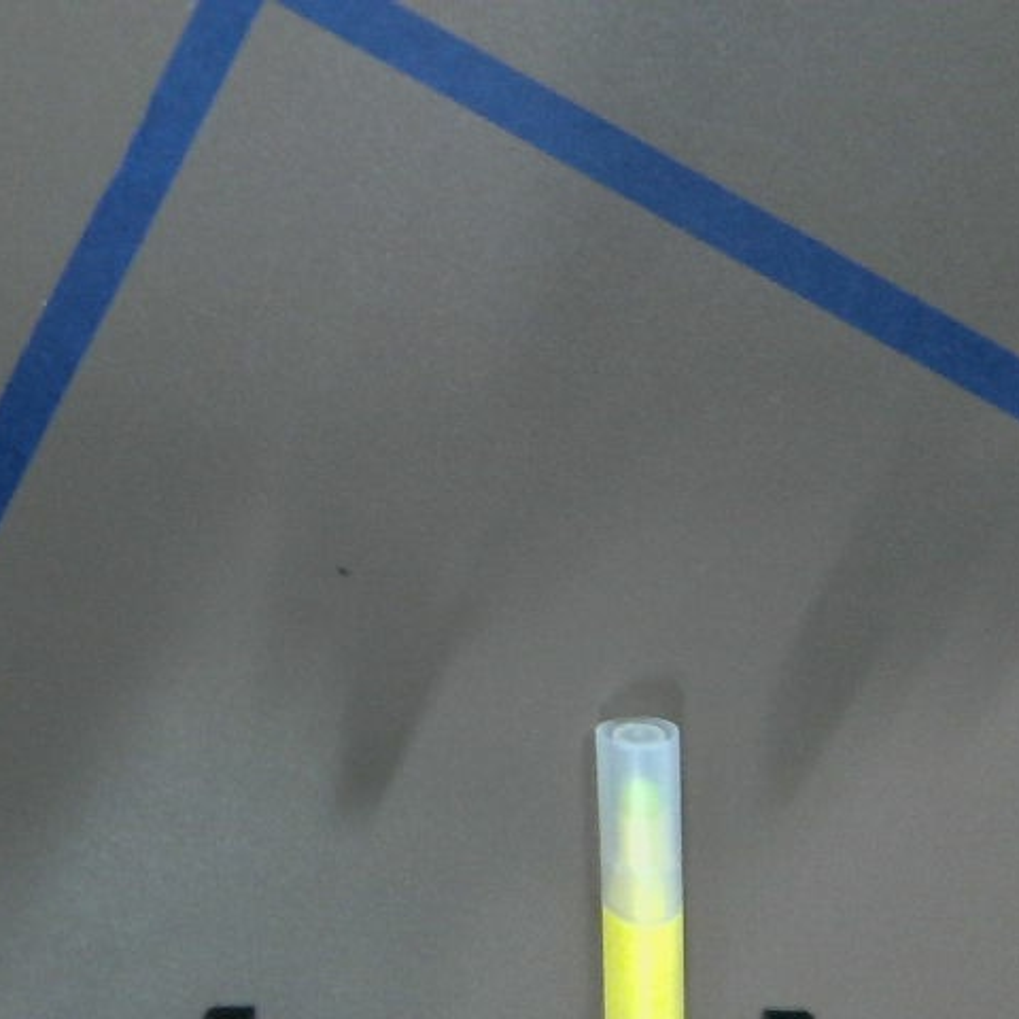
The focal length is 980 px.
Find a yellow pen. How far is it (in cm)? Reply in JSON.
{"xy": [635, 748], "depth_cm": 18.4}
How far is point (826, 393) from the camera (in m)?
0.185
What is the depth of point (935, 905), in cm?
20.0
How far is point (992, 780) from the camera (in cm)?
19.7
